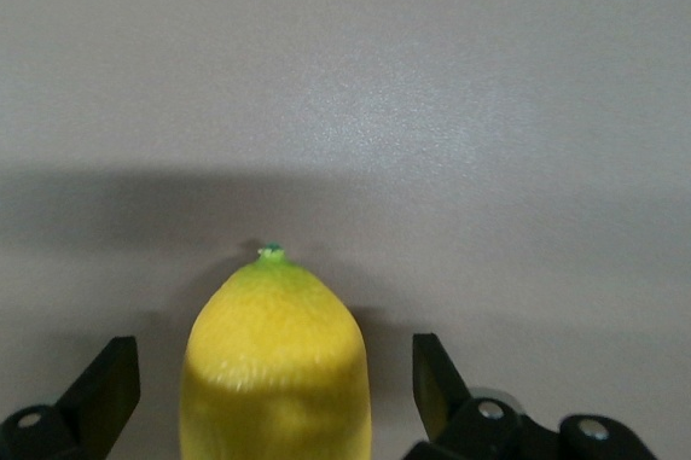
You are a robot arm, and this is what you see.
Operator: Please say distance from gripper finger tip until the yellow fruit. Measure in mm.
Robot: About 40 millimetres.
